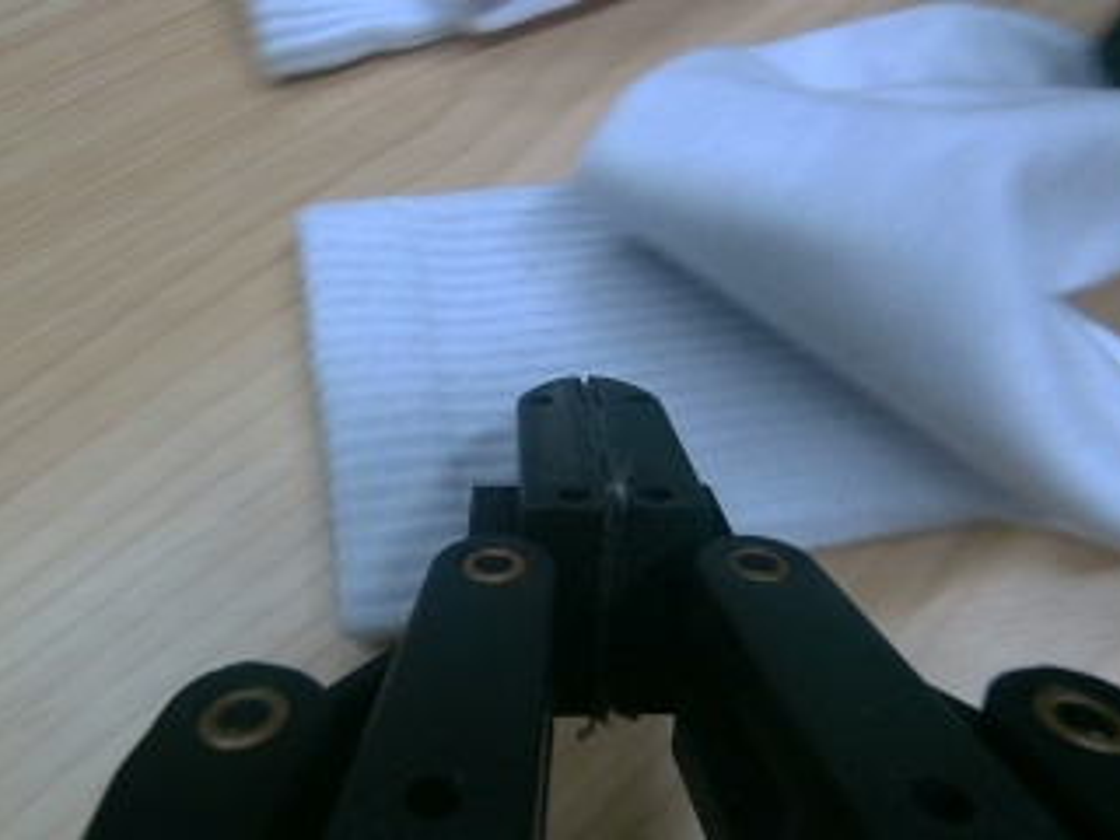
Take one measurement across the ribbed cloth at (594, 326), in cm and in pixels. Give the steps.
Actual size ≈ 13.3 cm
Edge pixels: (312, 354), (1110, 276)
Size in the image = √((1110 − 312)² + (354 − 276)²) = 802 px
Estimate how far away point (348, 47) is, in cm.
15.4
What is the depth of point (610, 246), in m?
0.12
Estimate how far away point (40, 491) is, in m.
0.12
